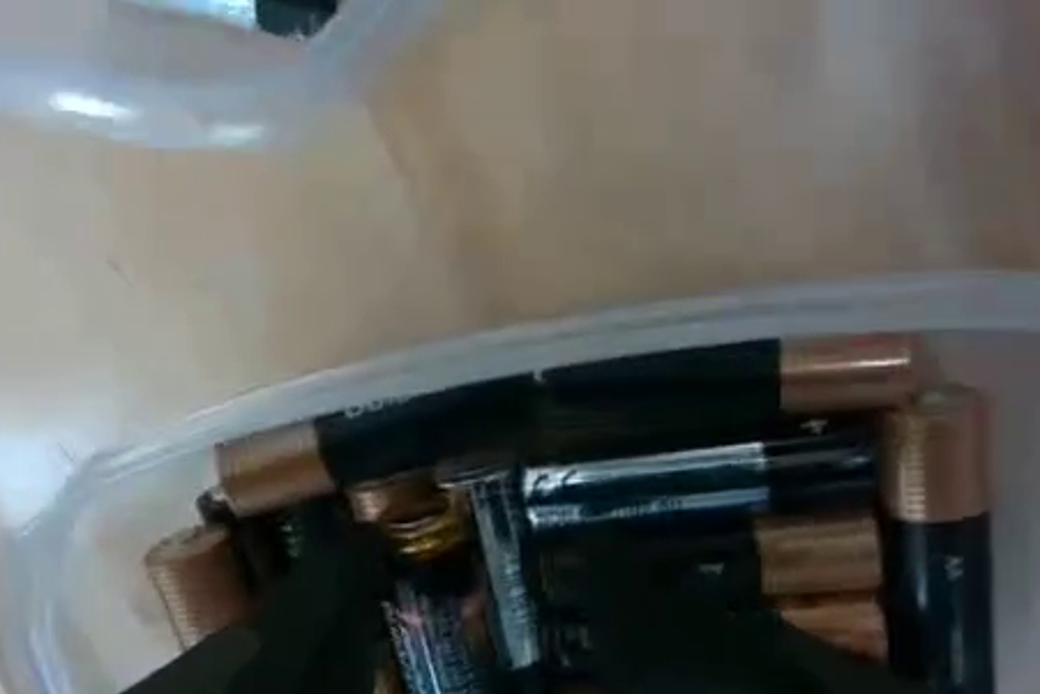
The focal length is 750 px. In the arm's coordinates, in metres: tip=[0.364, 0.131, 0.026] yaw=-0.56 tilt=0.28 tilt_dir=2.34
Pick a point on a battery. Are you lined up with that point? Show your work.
Battery: at (932, 459)
Going straight down, the gripper lands at: (483, 551)
Offset right in the image ≈ 0.053 m
Offset up in the image ≈ 0.021 m
Image right, in the arm's axes = (cos(yaw), sin(yaw)) = (cos(-0.56), sin(-0.56)) = (0.847, -0.531)
Image up, in the arm's axes = (-sin(yaw), cos(yaw)) = (0.531, 0.847)
Move = offset right * image right + offset up * image up = 0.053 * (0.847, -0.531) + 0.021 * (0.531, 0.847) = (0.056, -0.010) m
Target = tip + move = (0.364, 0.131) + (0.056, -0.010) = (0.420, 0.121) m
Distance to move = sqrt(0.056^2 + (-0.010)^2) = 0.057 m
Lined up (within 0.02 m)? 0.057 >= 0.02, so no
